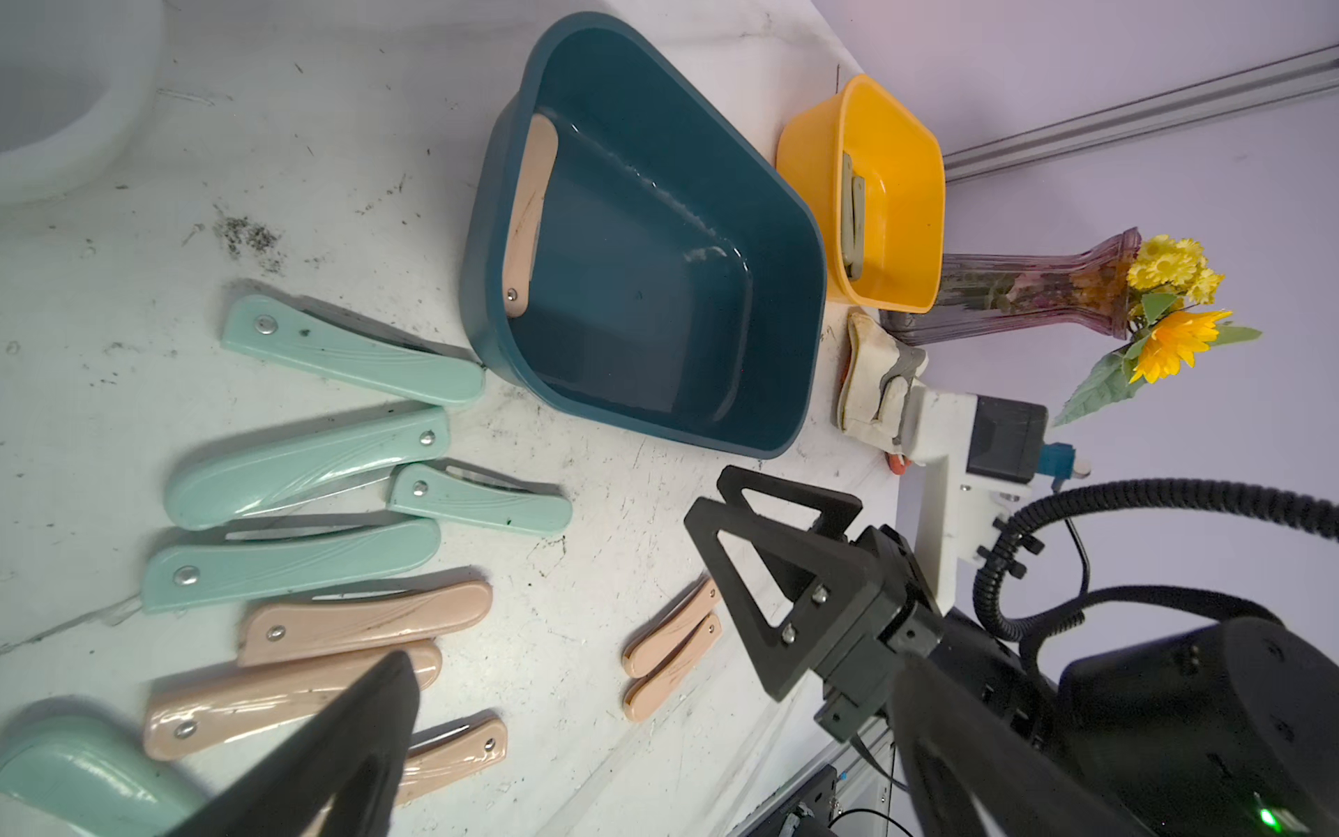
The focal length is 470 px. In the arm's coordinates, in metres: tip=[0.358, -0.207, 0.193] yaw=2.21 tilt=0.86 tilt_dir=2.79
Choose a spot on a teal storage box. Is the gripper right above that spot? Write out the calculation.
Teal storage box: at (662, 338)
Spot straight below the gripper: (408, 521)
Gap right in the picture ≈ 0.163 m
Gap up in the picture ≈ 0.089 m
Picture right, in the arm's axes = (cos(yaw), sin(yaw)) = (cos(2.21), sin(2.21)) = (-0.597, 0.803)
Picture up, in the arm's axes = (-sin(yaw), cos(yaw)) = (-0.803, -0.597)
Move = gap right · picture right + gap up · picture up = 0.163 · (-0.597, 0.803) + 0.089 · (-0.803, -0.597) = (-0.169, 0.078) m
New position = tip + move = (0.358, -0.207) + (-0.169, 0.078) = (0.189, -0.129) m
Length of the move = √((-0.169)² + 0.078²) = 0.186 m
Lined up (within 0.02 m)? 0.186 ≥ 0.02, so no
